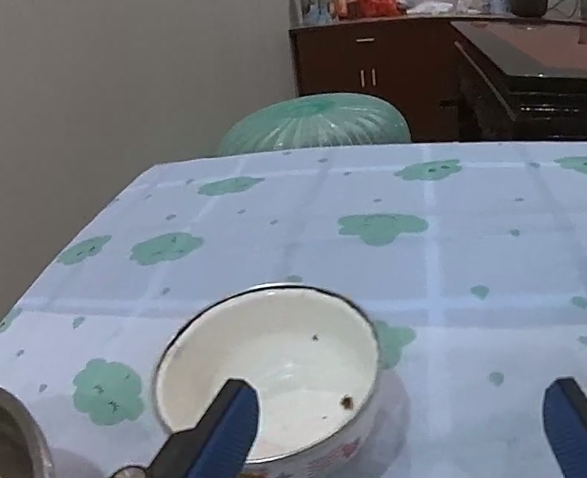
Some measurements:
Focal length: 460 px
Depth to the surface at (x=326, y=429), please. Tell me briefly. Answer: Roughly 207 mm from the viewpoint.
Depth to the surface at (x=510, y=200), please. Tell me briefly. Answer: Roughly 353 mm from the viewpoint.
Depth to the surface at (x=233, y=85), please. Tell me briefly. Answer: Roughly 1641 mm from the viewpoint.
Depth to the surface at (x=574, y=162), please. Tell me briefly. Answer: Roughly 394 mm from the viewpoint.
